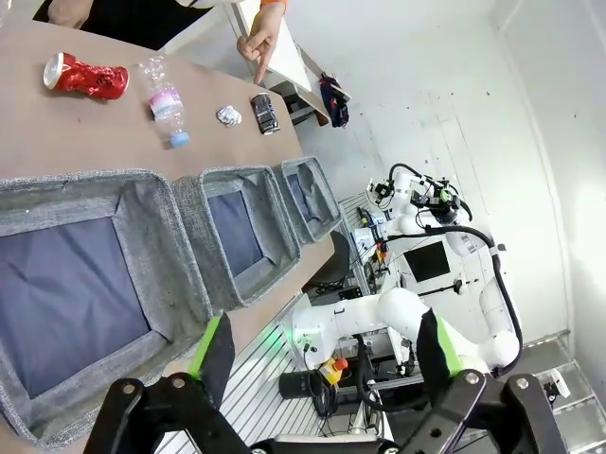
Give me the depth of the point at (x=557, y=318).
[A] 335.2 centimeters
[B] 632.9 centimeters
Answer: [A]
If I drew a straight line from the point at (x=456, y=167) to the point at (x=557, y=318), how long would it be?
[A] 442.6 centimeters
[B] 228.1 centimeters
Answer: [B]
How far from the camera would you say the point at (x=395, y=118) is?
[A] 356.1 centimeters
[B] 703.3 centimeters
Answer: [A]
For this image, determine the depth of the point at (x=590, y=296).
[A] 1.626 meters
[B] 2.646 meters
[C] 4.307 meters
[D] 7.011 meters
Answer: [B]
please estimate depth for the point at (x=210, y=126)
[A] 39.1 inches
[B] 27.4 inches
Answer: [B]
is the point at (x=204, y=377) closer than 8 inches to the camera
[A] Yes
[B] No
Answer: [A]
